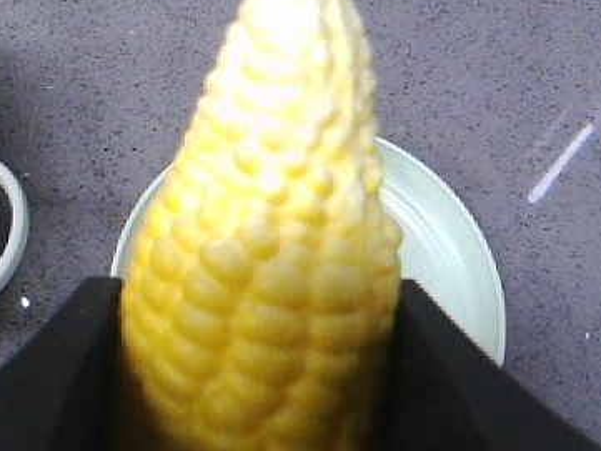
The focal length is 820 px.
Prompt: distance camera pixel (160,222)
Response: about 10.5 cm

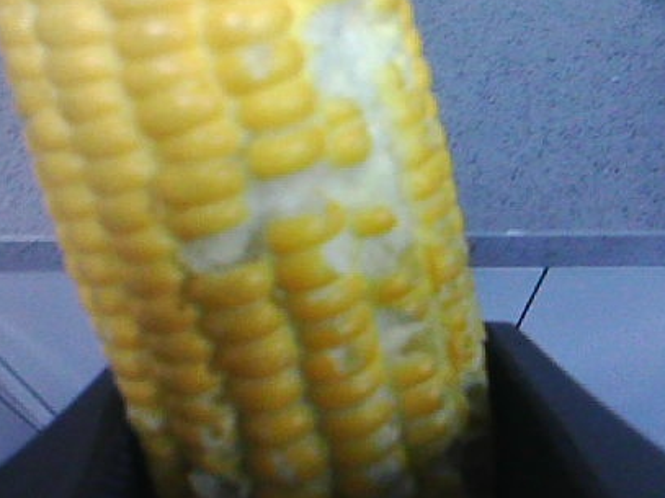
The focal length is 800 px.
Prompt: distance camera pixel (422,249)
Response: about 8.7 cm

